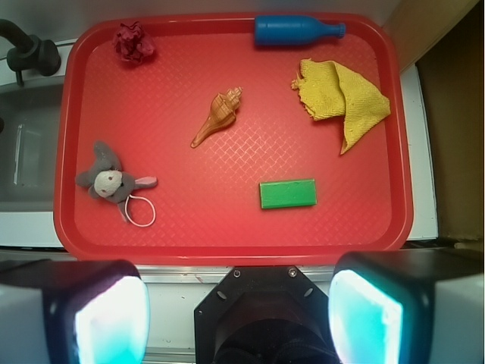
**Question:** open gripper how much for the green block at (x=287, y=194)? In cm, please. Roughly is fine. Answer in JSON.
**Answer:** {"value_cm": 3}

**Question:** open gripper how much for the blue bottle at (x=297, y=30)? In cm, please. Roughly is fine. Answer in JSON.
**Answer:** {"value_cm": 3}

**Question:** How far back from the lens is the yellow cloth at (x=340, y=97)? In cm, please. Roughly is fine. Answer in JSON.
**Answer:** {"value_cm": 28}

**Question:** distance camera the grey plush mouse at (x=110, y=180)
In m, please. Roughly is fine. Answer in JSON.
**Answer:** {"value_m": 0.26}

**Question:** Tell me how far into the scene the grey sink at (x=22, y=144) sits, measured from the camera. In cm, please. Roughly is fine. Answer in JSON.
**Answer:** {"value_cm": 31}

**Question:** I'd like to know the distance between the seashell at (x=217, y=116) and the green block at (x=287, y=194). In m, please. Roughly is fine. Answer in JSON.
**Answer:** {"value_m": 0.12}

